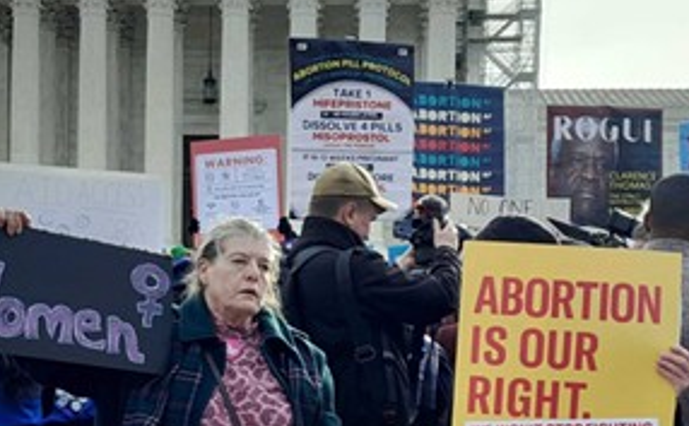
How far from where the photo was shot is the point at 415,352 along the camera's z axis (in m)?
4.97

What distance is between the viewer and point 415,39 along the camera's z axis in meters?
45.2

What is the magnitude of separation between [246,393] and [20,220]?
0.85 m

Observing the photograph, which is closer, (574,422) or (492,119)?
(574,422)

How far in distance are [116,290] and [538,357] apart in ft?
4.18

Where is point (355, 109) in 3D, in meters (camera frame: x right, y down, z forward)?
(0.10, -0.92, 10.99)

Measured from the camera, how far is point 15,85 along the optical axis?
137 ft

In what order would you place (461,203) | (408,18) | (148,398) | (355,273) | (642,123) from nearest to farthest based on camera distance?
(148,398) < (355,273) < (461,203) < (642,123) < (408,18)

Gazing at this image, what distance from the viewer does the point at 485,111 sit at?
13153 mm

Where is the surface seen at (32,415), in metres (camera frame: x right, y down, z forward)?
(-1.36, 0.88, 5.38)

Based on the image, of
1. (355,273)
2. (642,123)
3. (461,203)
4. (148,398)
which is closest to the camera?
(148,398)

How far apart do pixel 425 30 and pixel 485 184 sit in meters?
31.7

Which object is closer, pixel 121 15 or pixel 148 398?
pixel 148 398

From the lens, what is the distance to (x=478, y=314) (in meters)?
3.66

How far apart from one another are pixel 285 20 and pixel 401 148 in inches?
1433

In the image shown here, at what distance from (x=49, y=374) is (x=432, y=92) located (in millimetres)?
9565

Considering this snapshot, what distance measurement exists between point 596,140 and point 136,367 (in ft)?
32.8

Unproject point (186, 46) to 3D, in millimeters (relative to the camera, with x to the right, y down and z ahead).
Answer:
(-6030, -6349, 47389)

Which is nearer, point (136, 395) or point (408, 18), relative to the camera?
point (136, 395)

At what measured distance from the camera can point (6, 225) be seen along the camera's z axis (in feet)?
12.0

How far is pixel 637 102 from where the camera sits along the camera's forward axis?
58185 millimetres

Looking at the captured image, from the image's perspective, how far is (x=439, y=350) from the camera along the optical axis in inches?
196

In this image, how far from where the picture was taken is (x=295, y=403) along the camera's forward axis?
369cm
